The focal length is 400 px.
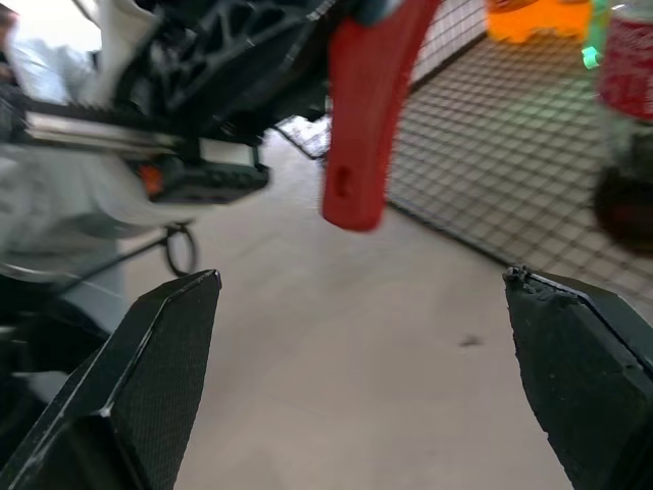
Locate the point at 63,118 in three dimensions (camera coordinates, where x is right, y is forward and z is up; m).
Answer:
(-0.060, 0.094, 0.030)

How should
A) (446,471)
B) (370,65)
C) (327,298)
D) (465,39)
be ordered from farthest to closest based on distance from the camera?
(465,39) > (327,298) > (446,471) > (370,65)

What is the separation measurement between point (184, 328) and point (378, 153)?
0.178 ft

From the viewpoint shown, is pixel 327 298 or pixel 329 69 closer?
pixel 329 69

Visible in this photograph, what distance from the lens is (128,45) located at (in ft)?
0.421

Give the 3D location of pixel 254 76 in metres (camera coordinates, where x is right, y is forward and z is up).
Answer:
(-0.016, 0.096, 0.040)

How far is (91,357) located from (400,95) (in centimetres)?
7.5

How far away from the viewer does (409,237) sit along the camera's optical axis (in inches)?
9.90

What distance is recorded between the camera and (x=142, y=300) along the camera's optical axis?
7.7 cm

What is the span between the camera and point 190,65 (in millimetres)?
106

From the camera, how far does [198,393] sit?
3.37 inches

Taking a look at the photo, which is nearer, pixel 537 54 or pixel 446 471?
pixel 446 471

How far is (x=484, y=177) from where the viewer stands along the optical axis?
25.6cm

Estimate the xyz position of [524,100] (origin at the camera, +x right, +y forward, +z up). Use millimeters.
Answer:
(149, 290, 105)

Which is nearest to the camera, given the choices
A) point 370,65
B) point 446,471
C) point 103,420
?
point 103,420

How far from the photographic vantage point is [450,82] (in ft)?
1.146

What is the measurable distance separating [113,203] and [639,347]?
0.584ft

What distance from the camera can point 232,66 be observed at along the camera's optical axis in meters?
0.095

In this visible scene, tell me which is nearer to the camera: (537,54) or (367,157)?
(367,157)

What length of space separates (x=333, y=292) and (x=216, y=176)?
0.141 metres

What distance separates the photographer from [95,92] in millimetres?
132

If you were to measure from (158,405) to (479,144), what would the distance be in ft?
0.886

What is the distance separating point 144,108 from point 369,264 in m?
0.161
